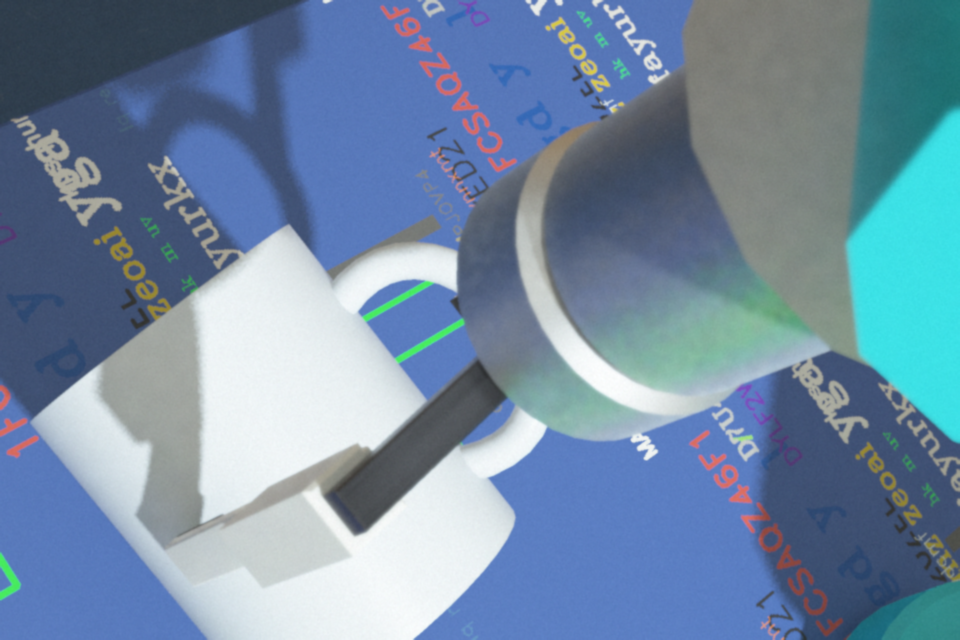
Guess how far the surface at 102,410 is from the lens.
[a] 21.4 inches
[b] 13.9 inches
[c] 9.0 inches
[b]
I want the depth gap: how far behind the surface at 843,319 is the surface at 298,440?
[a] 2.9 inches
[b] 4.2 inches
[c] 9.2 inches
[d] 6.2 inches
[d]
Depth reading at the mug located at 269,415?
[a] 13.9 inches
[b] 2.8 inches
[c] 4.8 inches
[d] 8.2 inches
[a]
